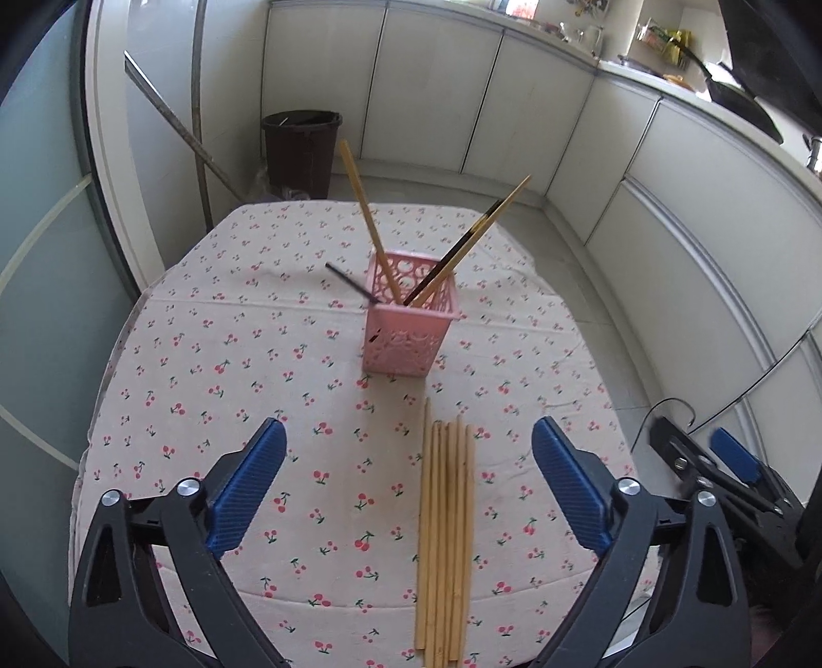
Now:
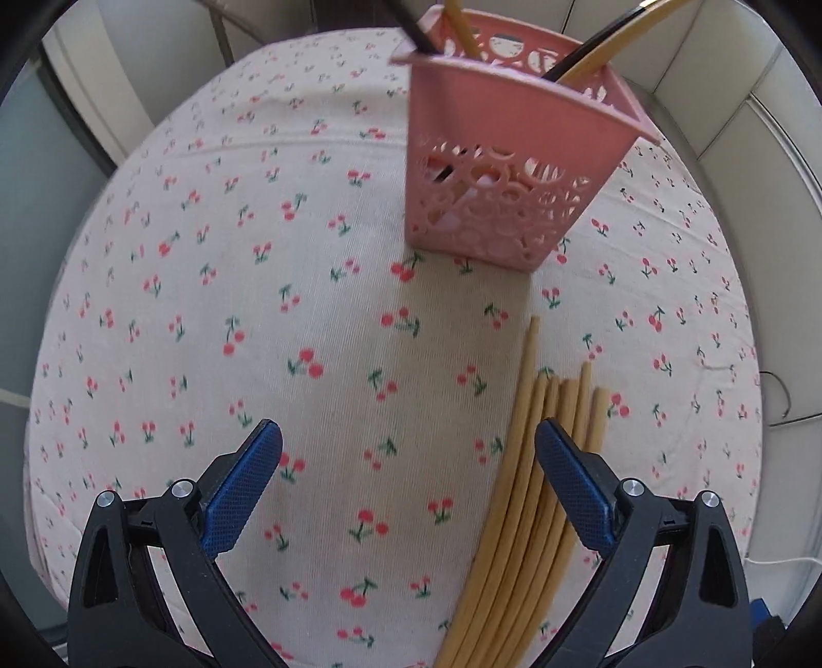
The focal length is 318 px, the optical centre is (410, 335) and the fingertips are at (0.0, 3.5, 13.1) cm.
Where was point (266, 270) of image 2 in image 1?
[291, 385]
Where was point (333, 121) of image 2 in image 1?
[310, 294]
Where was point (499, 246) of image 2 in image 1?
[407, 367]
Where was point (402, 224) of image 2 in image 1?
[360, 360]
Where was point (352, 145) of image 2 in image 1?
[325, 313]
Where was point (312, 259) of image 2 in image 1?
[316, 380]
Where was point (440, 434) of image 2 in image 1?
[391, 454]
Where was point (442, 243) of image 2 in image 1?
[380, 368]
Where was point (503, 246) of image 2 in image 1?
[409, 367]
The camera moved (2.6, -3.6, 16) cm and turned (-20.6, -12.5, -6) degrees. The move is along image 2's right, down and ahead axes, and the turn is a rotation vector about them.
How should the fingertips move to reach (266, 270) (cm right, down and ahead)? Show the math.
In image 1: (291, 385)
Lens distortion: small
Corrected for the turn = (291, 385) rotated by (20.6, 12.5, 6) degrees = (366, 261)
Parallax in x = 366 - 266 = 100 px
Pixels from centre = 366 - 410 = -44 px
Depth = (focal length × move right - pixels from centre × move ahead) / parallax = (318 × 2.6 - (-44) × 16) / 100 = (826.8 - (-704)) / 100 = 1530.8 / 100 = 15.3 cm
Right of the camera ≈ -7.6 cm
Down from the camera ≈ -3.5 cm
From the fingertips = (right, down, depth) - fingertips = (-7.6, -3.5, 15.3) - (0.0, 3.5, 13.1) = (-7.6, -7.0, 2.2) cm
Between the fingers? no
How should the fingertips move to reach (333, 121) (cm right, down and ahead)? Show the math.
In image 1: (310, 294)
Lens distortion: too large to triangulate
Estimated depth ≈ 18.4 cm
Right of the camera ≈ -5.5 cm
Down from the camera ≈ -15.3 cm
From the fingertips = (right, down, depth) - fingertips = (-5.5, -15.3, 18.4) - (0.0, 3.5, 13.1) = (-5.5, -18.8, 5.3) cm
Between the fingers? no
